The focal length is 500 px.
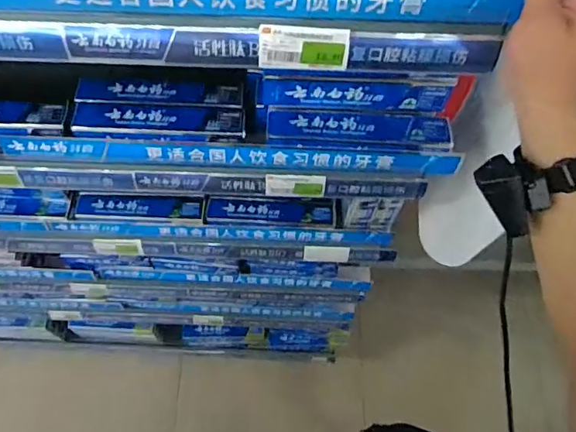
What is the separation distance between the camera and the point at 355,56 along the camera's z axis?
0.460 m

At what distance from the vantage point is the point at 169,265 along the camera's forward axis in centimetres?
103.0

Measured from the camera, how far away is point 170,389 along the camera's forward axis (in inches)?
58.48

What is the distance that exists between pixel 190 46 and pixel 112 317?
1016 mm

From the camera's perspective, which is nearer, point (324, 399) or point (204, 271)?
point (204, 271)

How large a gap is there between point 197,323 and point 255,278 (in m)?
0.331

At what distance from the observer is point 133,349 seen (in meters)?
1.468

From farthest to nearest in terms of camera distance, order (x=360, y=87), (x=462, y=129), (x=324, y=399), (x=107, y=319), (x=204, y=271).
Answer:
1. (x=324, y=399)
2. (x=107, y=319)
3. (x=204, y=271)
4. (x=462, y=129)
5. (x=360, y=87)

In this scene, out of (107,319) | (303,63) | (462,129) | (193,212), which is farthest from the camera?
(107,319)

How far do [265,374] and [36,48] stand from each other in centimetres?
120.4

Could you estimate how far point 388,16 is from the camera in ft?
1.447

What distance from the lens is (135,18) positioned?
1.430 ft

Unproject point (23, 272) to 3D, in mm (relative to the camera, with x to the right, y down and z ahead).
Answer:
(-561, 119, 1044)

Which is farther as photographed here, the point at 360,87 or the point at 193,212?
the point at 193,212

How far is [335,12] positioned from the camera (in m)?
0.437

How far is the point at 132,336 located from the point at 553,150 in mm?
1201

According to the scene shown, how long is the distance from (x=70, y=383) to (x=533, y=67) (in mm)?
1522

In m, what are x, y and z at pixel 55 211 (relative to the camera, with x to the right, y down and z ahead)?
(-0.389, -0.007, 0.823)

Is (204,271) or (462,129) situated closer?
(462,129)

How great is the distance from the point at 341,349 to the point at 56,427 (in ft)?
2.869

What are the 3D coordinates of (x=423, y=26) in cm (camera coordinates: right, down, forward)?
(12.2, -17.0, 44.9)

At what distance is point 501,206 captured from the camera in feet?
1.408

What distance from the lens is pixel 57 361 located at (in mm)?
1477
